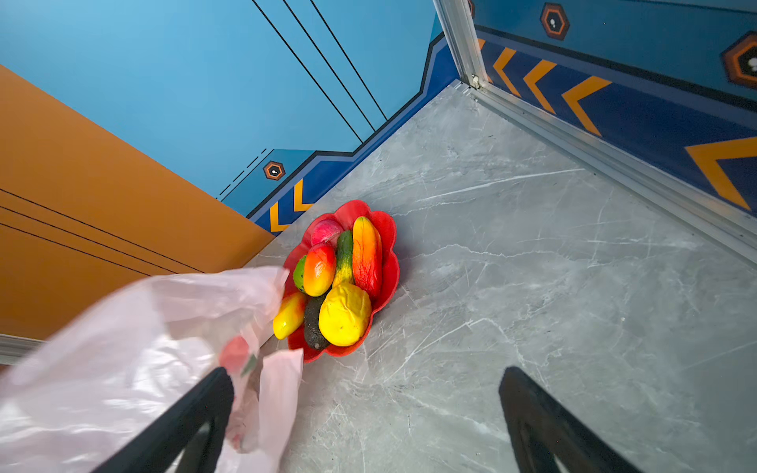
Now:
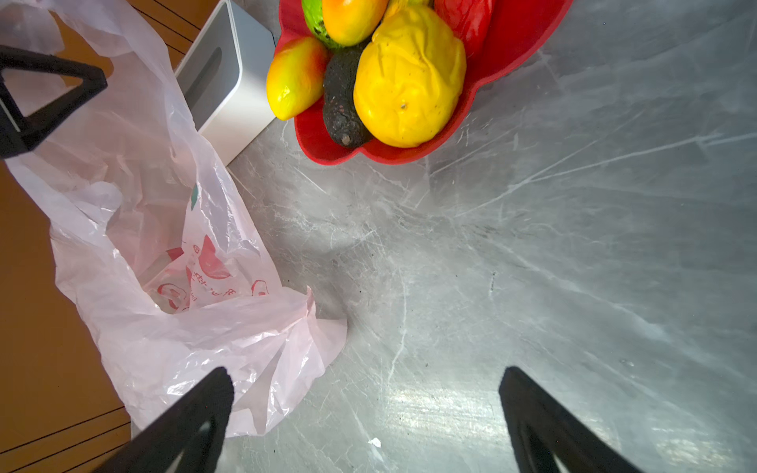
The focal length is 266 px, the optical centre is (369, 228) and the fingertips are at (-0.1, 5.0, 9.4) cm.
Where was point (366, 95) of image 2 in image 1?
[323, 324]
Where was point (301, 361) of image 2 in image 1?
out of view
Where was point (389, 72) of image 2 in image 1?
[332, 314]
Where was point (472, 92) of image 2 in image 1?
[371, 316]
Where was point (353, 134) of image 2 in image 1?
[321, 342]
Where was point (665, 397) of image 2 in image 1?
[499, 470]
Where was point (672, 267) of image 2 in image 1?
[478, 387]
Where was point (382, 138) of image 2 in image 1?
[334, 343]
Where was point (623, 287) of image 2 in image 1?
[464, 404]
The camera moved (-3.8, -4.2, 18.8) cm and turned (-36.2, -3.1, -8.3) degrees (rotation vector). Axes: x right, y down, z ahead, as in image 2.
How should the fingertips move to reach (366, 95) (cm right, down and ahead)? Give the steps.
In image 1: (323, 324)
Lens distortion: small, but non-square pixels can throw off triangulation
Depth by eye ≈ 16.1 cm
Right of the camera ≈ -0.2 cm
Down from the camera ≈ -7.5 cm
Offset = (right, down, depth) - fingertips = (-0.2, -7.5, 16.1) - (-0.1, 5.0, 9.4) = (-0.1, -12.5, 6.7) cm
Between the fingers? no
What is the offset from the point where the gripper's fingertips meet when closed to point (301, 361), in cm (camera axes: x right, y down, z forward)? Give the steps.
In image 1: out of view, so can't triangulate
Depth by eye ≈ 22.2 cm
Right of the camera ≈ -5.7 cm
Down from the camera ≈ 10.4 cm
Offset = (right, down, depth) - fingertips = (-5.7, 10.4, 22.2) - (-0.1, 5.0, 9.4) = (-5.6, 5.4, 12.8) cm
Between the fingers? no
